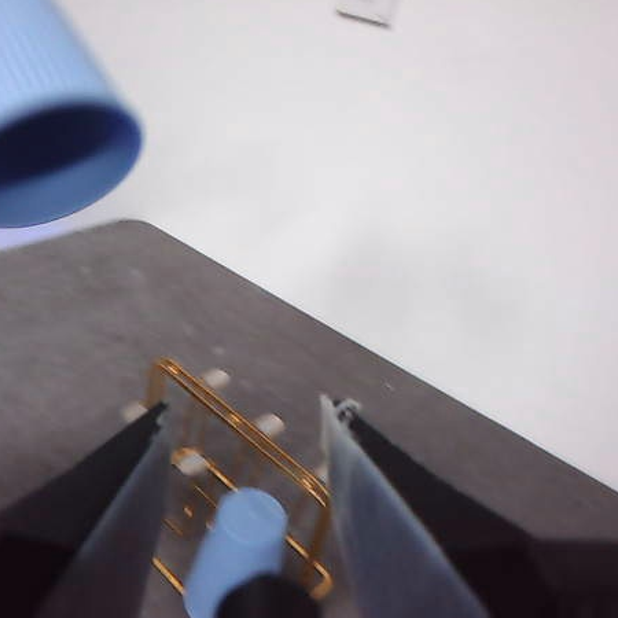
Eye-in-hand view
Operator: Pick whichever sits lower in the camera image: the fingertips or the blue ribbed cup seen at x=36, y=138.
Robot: the fingertips
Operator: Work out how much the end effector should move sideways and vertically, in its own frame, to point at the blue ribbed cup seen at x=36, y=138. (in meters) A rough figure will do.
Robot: 0.09 meters to the left and 0.04 meters up
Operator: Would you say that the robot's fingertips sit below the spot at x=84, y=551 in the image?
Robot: no
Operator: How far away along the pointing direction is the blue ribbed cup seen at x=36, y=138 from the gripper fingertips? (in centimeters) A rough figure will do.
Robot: about 16 centimeters
